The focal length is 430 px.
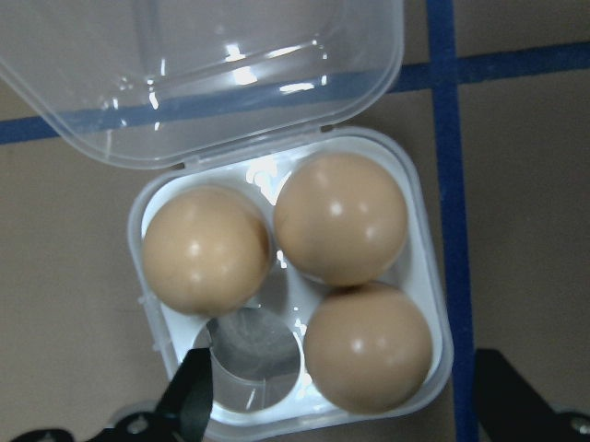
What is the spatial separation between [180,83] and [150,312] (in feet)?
0.323

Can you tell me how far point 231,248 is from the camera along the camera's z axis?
0.412ft

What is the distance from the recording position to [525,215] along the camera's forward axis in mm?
170

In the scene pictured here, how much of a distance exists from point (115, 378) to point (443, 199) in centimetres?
16.4

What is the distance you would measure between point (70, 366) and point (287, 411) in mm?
107

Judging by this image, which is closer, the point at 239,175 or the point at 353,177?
the point at 353,177

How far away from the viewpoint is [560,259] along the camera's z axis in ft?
0.561

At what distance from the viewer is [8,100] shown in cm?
17.9

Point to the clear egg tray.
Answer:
(165, 322)

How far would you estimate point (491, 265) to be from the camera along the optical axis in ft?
0.569

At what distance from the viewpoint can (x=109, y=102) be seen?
0.572ft

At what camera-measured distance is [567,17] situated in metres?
0.158

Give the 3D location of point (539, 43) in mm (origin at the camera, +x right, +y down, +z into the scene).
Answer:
(91, -67, 160)

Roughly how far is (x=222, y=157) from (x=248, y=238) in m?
0.036

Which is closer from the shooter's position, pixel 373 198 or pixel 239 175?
pixel 373 198

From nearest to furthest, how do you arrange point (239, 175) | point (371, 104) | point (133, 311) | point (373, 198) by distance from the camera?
point (373, 198) < point (239, 175) < point (371, 104) < point (133, 311)

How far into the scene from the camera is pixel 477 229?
172 mm

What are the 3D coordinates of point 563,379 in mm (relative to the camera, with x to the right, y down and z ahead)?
(111, 66, 178)
